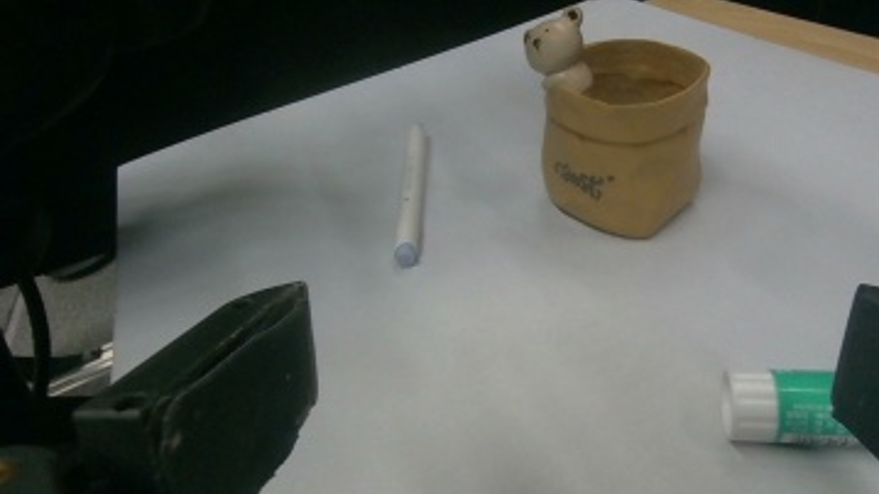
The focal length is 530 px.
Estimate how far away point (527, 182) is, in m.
0.332
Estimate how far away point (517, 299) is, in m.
0.259
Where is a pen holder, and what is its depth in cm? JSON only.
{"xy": [620, 169], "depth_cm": 24.9}
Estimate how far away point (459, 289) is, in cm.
27.0
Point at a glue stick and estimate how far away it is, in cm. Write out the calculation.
Position in the image: (777, 402)
Endpoints: (789, 370), (789, 443)
Size in pixels = 443 - 370 = 73 px
True size ~ 2.4 cm
Distance from the camera = focal length * true size / size in pixels = 530 * 2.4 / 73 = 17.4 cm
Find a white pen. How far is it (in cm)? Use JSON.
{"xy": [412, 194], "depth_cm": 32.4}
